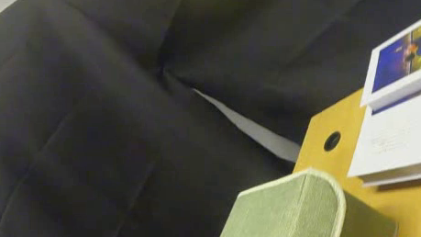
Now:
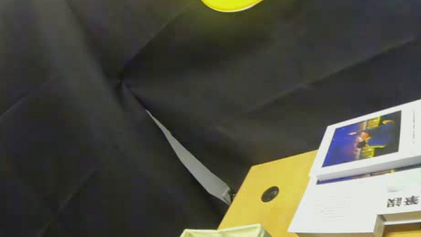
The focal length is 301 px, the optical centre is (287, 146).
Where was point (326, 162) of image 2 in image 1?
[375, 86]
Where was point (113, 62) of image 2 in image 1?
[146, 53]
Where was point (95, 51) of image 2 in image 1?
[126, 49]
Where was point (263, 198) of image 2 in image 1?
[326, 148]
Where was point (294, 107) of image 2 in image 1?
[337, 46]
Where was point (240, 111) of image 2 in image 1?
[284, 65]
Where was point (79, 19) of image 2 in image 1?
[100, 25]
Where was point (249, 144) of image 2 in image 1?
[300, 94]
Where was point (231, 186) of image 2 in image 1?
[297, 143]
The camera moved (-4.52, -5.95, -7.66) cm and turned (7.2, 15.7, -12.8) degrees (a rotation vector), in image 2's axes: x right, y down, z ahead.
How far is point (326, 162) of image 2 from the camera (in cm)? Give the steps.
In image 1: (375, 86)
Lens distortion: too large to triangulate
Depth by eye ≈ 56.5 cm
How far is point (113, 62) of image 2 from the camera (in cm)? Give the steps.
In image 1: (146, 53)
Lens distortion: too large to triangulate
Depth by eye ≈ 100.4 cm
